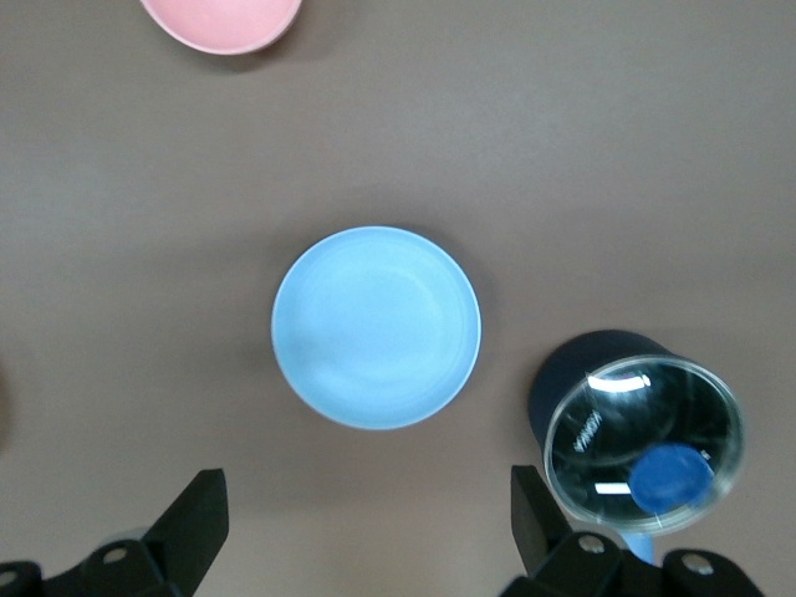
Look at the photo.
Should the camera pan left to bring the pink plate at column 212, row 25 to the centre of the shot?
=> yes
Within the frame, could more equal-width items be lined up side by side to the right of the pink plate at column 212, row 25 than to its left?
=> yes
